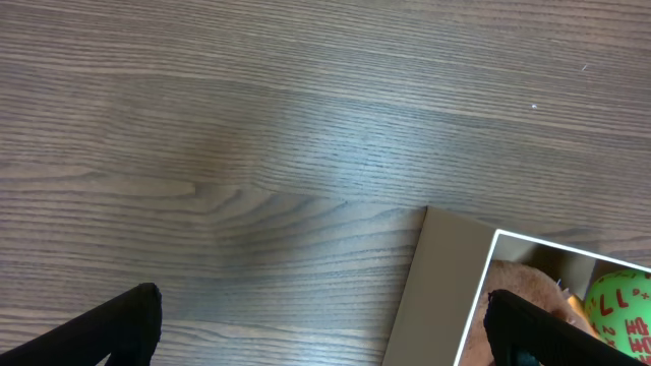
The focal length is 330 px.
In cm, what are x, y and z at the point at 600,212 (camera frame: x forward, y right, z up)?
(32.1, 26.9, -2.8)

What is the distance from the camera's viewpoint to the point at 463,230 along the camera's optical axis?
0.765 feet

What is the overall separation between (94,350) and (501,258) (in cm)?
33.2

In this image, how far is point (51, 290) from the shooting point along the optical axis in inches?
10.93

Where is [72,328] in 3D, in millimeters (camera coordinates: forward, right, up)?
(65, -50, -29)

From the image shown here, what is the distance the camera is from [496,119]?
30.4cm

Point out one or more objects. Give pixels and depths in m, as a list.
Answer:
- ball [620, 311]: 0.222 m

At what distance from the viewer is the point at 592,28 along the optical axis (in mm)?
306

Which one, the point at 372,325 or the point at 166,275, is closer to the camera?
the point at 166,275

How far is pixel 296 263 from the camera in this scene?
297 mm

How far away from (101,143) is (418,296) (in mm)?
293

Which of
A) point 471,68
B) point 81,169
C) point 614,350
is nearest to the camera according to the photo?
point 614,350

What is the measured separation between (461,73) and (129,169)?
11.90 inches

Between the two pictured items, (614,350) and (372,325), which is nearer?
(614,350)

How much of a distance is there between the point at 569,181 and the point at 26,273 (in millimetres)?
494

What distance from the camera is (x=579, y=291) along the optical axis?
1.071 feet

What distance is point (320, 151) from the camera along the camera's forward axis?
29.2 cm

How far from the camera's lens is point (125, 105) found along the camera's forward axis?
27.3 cm
